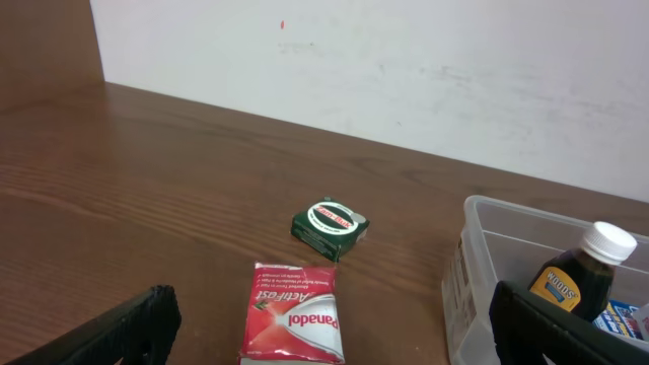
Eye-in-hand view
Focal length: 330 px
Question: Hit the white cap at pixel x=609, y=243 from its left side, as seen in the image: would it move toward the picture's middle?
Answer: No.

Question: Suppose the photo fades out column by column, beginning on the left. Is the white cap at pixel x=609, y=243 gone before the middle of the picture?
Answer: No.

